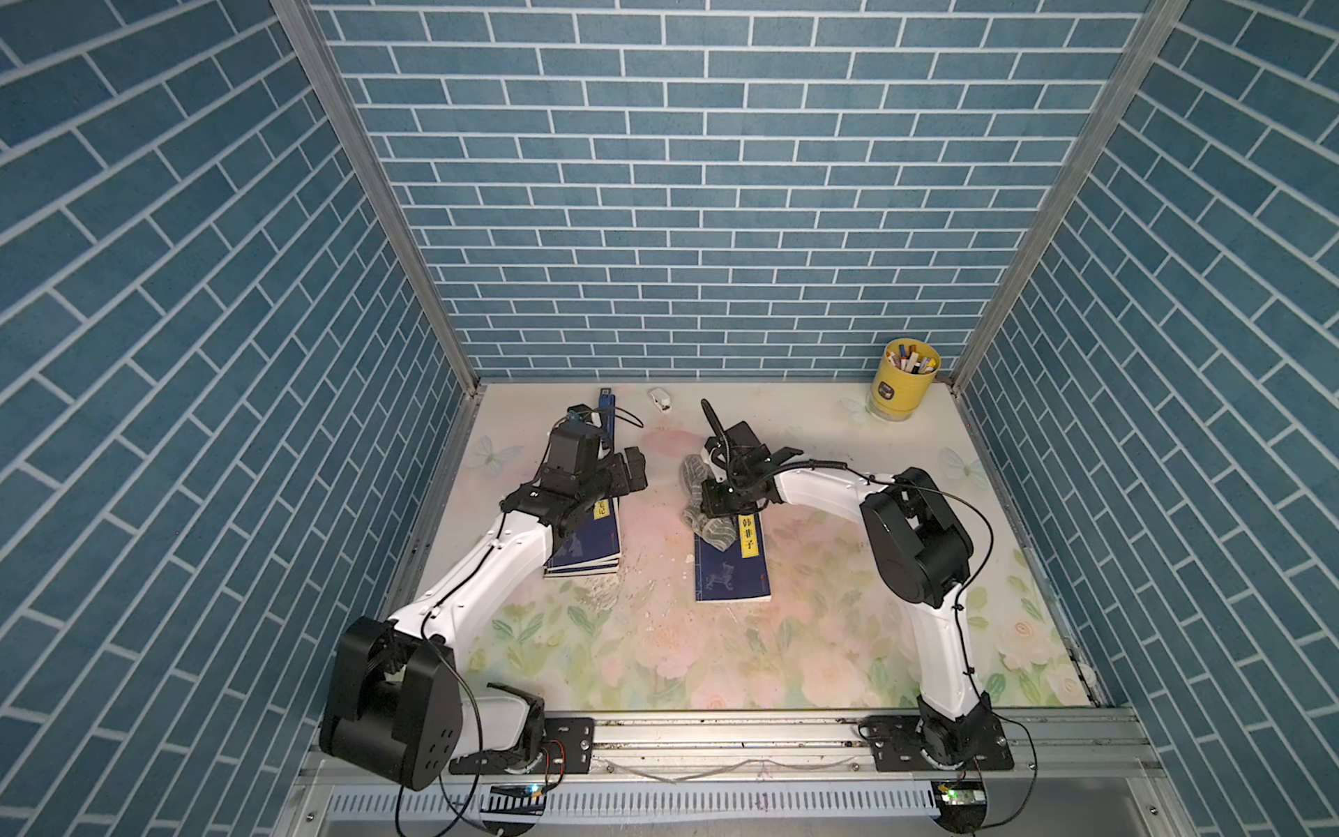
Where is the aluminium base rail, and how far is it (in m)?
(708, 776), 0.730 m
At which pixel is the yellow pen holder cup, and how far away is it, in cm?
(902, 386), 108.7 cm
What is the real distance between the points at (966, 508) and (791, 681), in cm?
43.9
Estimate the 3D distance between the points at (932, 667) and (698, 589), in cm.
39.4
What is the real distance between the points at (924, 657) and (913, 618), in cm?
7.6
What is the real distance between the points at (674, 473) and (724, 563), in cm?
21.7
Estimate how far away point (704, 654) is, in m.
0.84
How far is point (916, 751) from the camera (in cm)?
74.6
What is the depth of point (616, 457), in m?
0.76
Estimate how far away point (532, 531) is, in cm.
56.3
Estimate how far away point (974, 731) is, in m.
0.66
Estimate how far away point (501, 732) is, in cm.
60.3
